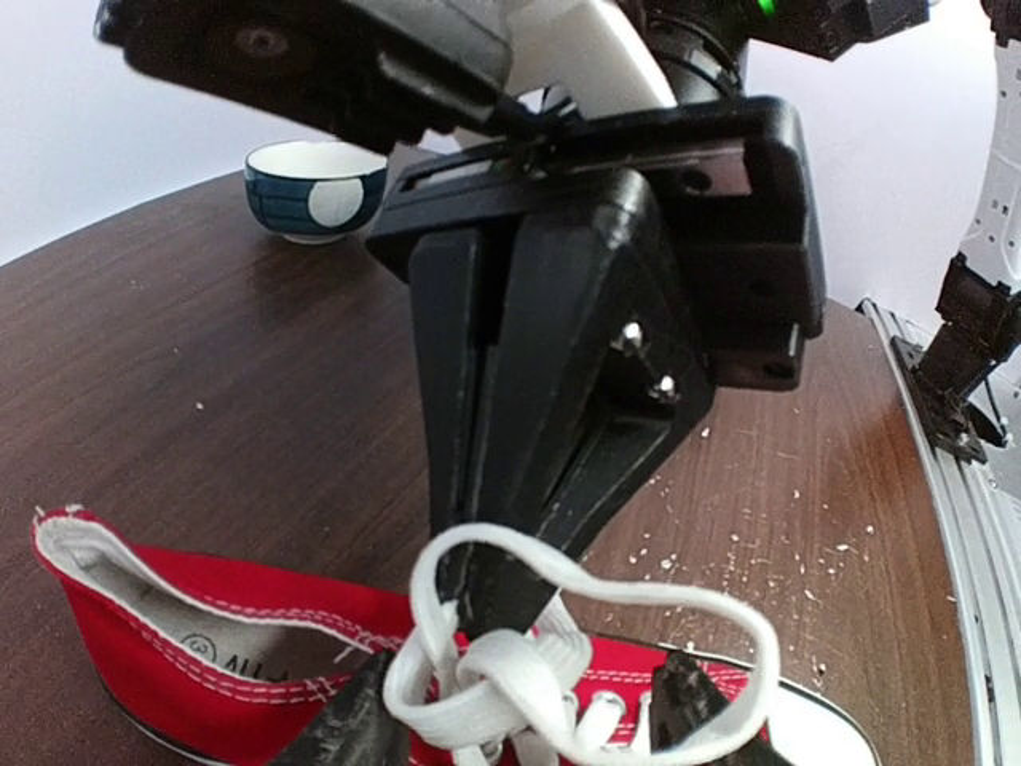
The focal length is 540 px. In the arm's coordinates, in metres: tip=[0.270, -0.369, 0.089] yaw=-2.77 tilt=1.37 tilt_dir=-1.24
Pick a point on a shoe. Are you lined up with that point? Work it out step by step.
Shoe: at (220, 655)
Going straight down, the gripper lands: below the image
Error right in the image ≈ -0.069 m
Error up in the image ≈ 0.003 m
Image right, in the arm's axes = (cos(yaw), sin(yaw)) = (cos(-2.77), sin(-2.77)) = (-0.932, -0.363)
Image up, in the arm's axes = (-sin(yaw), cos(yaw)) = (0.363, -0.932)
Move = error right × image right + error up × image up = -0.069 × (-0.932, -0.363) + 0.003 × (0.363, -0.932) = (0.065, 0.022) m
New position = tip + move = (0.270, -0.369) + (0.065, 0.022) = (0.335, -0.347) m
Length of the move = √(0.065² + 0.022²) = 0.069 m
Lined up (within 0.02 m)? 0.069 ≥ 0.02, so no
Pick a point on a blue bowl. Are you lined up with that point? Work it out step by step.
Blue bowl: at (313, 190)
Going straight down, the gripper lands: below the image
Error right in the image ≈ -0.148 m
Error up in the image ≈ 0.304 m
Image right, in the arm's axes = (cos(yaw), sin(yaw)) = (cos(-2.77), sin(-2.77)) = (-0.932, -0.363)
Image up, in the arm's axes = (-sin(yaw), cos(yaw)) = (0.363, -0.932)
Move = error right × image right + error up × image up = -0.148 × (-0.932, -0.363) + 0.304 × (0.363, -0.932) = (0.248, -0.230) m
New position = tip + move = (0.270, -0.369) + (0.248, -0.230) = (0.518, -0.599) m
Length of the move = √(0.248² + (-0.230)²) = 0.338 m
Lined up (within 0.02 m)? 0.338 ≥ 0.02, so no
